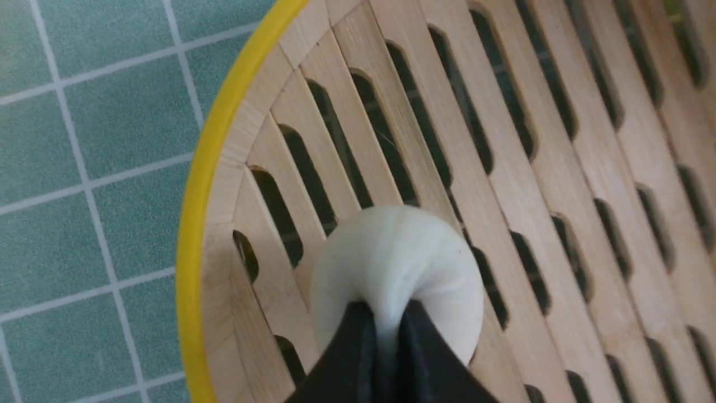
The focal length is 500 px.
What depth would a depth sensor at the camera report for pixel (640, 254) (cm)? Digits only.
17.2
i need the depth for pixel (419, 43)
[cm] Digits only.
17.4
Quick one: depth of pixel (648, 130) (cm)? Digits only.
17.2
